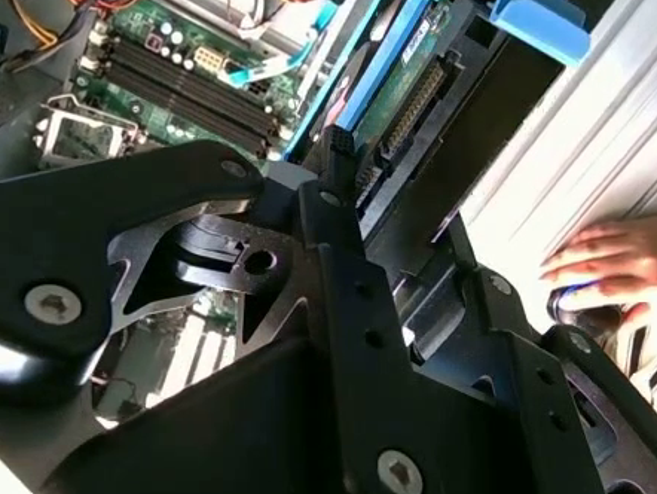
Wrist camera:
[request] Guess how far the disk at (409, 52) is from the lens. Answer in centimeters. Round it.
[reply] 15 cm.
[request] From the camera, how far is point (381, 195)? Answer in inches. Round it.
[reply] Maybe 6 in.
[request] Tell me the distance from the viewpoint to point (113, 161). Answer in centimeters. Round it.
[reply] Point (113, 161) sits about 10 cm away.
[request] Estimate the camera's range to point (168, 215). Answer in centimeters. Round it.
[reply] The depth is 9 cm.
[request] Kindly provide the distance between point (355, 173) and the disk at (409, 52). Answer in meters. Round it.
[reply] It's about 0.03 m.
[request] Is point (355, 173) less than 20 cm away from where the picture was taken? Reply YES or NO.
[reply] YES
